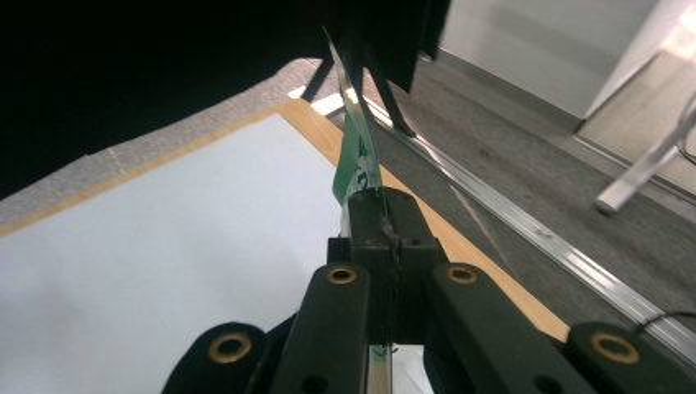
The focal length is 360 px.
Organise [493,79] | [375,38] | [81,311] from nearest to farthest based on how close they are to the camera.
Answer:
[81,311] → [375,38] → [493,79]

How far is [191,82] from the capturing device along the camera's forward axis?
3.408ft

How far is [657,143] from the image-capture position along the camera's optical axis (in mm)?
1317

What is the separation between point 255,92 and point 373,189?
1.738 metres

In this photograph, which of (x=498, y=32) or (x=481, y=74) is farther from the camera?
(x=481, y=74)

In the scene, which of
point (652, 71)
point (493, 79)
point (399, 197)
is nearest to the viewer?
point (399, 197)

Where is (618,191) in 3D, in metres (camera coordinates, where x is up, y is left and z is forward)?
(0.019, -0.964, 1.260)

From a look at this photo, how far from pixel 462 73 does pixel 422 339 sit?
6.059ft

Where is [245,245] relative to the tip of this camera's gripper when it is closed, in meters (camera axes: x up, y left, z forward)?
(-0.050, 0.127, 0.301)

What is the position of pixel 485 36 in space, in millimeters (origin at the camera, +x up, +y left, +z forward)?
(697, -601, 1548)

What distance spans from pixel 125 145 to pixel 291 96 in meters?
0.751

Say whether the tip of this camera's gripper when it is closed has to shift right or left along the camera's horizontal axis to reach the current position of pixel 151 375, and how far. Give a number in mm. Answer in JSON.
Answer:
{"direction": "left", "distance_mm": 190}

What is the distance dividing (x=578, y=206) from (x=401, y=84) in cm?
77.8

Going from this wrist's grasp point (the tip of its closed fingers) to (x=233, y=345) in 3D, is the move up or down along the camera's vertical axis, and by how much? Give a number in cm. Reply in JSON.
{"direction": "down", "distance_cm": 1.8}

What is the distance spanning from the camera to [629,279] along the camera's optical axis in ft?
3.624

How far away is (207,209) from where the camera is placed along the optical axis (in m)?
0.444

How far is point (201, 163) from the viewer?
0.492 meters

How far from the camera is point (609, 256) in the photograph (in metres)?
1.154

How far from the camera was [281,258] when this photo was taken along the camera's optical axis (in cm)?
40.4

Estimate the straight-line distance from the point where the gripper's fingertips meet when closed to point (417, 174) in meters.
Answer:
1.300

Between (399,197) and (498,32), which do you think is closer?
(399,197)

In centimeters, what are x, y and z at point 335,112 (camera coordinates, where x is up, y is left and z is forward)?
(38.1, 5.3, 161.7)

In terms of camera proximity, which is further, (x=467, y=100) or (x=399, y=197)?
(x=467, y=100)

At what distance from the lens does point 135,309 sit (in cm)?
36.6

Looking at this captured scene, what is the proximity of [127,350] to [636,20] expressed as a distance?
5.154ft

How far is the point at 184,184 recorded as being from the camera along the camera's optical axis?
18.45 inches

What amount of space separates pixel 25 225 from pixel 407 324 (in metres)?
0.531
